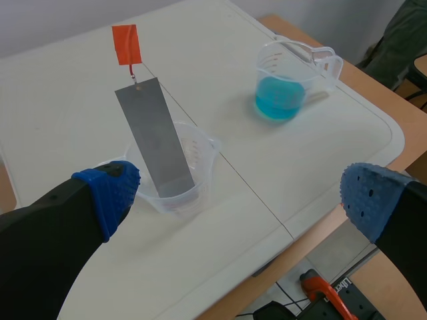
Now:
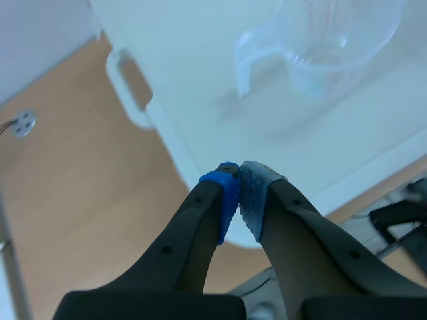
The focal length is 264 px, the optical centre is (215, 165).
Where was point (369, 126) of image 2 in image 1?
[222, 231]
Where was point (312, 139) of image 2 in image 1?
[173, 242]
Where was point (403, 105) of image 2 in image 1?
[248, 212]
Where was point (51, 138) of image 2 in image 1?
out of view
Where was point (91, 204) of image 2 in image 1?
out of view
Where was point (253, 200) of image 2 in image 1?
on the gripper
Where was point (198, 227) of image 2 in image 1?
on the gripper
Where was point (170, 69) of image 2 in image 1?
[47, 168]
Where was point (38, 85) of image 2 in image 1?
out of view
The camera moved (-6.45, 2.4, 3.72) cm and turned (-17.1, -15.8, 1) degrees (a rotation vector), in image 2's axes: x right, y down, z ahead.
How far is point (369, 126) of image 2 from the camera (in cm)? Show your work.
Match in image 1: (222, 231)
Lens distortion: small
Without the rotation = (222, 231) rotated by (17.1, 15.8, -1) degrees = (297, 151)
Parallax in x = 297 - 369 = -72 px
Pixels from centre = 297 - 215 = 82 px
Depth = (focal length * move right - pixels from centre * move ahead) / parallax = (264 * (-6.45) - 82 * 3.72) / (-72) = (-1702.8 - 305.04) / (-72) = -2007.84 / (-72) = 27.9 cm
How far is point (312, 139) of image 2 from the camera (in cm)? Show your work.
Match in image 1: (173, 242)
Lens distortion: small
Without the rotation = (173, 242) rotated by (17.1, 15.8, -1) degrees = (248, 161)
Parallax in x = 248 - 312 = -64 px
Pixels from centre = 248 - 215 = 33 px
Depth = (focal length * move right - pixels from centre * move ahead) / parallax = (264 * (-6.45) - 33 * 3.72) / (-64) = (-1702.8 - 122.76) / (-64) = -1825.56 / (-64) = 28.5 cm
